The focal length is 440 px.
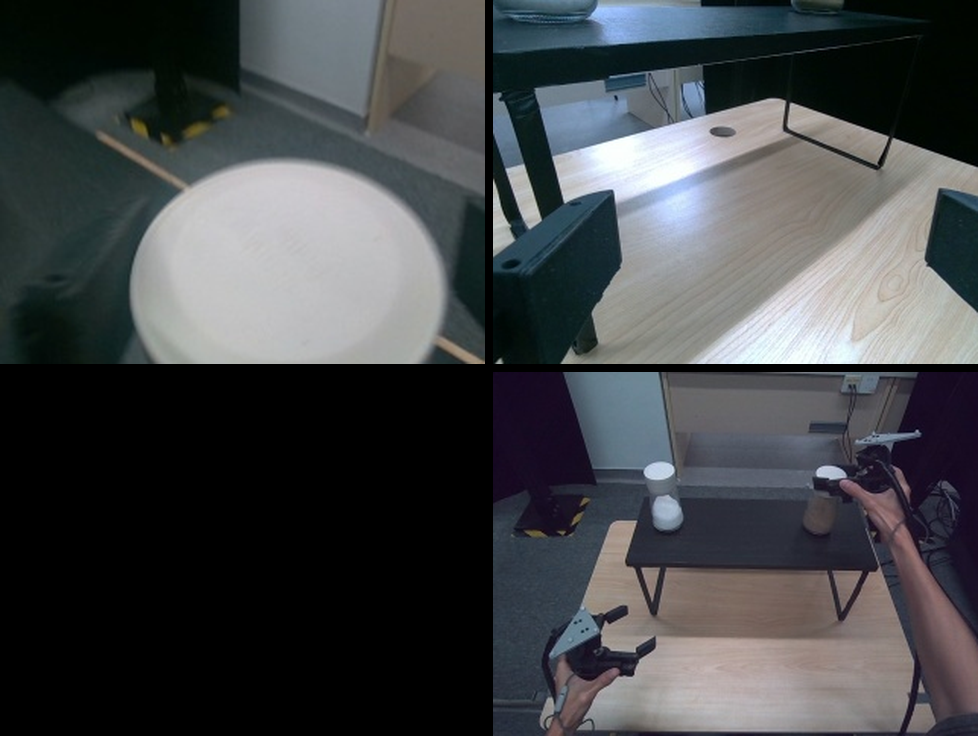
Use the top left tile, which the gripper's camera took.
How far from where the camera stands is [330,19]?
1.57m

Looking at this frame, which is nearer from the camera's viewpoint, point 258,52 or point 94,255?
point 94,255

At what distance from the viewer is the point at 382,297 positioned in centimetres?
7.7

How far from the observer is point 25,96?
17.39 inches

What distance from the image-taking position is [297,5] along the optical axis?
161.4cm

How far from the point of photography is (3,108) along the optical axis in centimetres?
42.6

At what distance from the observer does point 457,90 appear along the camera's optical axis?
2.08 meters

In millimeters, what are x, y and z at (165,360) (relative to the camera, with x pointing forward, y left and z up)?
(71, 12, -29)

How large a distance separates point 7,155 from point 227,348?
1.174 feet

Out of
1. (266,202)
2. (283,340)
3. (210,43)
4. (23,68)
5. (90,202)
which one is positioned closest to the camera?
(283,340)

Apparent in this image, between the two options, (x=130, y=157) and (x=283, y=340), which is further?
(x=130, y=157)

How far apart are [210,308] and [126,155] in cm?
30.4

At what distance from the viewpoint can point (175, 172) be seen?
1.151 feet

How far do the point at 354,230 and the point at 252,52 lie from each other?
6.099 feet

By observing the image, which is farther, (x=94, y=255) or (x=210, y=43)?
(x=210, y=43)

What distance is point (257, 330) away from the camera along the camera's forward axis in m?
0.07

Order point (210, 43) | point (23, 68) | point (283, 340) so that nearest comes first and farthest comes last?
point (283, 340)
point (23, 68)
point (210, 43)

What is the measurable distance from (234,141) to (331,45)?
1.666 ft

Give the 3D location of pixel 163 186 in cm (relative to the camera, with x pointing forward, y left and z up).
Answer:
(33.3, 5.8, -0.3)

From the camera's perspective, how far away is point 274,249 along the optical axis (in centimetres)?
8.5

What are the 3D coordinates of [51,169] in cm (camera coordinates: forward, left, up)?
(35.5, 14.9, 0.9)

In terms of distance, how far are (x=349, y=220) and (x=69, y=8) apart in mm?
1411
